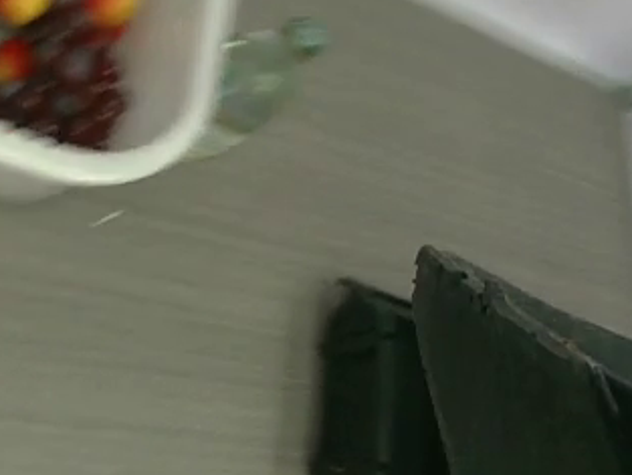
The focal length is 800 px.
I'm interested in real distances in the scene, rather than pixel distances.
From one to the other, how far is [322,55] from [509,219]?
0.262 m

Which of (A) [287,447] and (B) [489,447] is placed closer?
(B) [489,447]

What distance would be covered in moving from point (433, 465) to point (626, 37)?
616 mm

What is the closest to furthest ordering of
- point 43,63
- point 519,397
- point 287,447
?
point 519,397, point 43,63, point 287,447

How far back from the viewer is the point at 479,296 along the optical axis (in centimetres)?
12.3

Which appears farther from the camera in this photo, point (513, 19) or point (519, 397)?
point (513, 19)

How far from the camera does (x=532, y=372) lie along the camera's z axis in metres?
0.105

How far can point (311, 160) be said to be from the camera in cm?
69.5

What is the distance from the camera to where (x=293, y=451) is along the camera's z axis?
608 mm

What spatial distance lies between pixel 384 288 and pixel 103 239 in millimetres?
263

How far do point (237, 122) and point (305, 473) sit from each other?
266 mm

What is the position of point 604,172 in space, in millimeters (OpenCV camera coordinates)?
(334, -78, 978)

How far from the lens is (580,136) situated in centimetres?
96.7

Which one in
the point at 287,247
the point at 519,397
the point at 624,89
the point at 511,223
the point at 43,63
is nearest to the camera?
the point at 519,397

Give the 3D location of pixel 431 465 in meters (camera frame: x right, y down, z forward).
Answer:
(0.082, 0.167, 0.617)

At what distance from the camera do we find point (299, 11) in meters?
0.737

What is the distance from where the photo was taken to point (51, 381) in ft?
1.654

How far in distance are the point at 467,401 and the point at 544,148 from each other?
0.827 meters

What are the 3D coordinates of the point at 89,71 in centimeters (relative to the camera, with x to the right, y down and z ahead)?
(-14.3, -10.5, 48.4)

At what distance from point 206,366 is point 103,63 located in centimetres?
22.9

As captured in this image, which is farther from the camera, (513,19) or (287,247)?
(513,19)

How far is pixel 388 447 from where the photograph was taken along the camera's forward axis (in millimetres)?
560

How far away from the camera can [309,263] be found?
26.11 inches
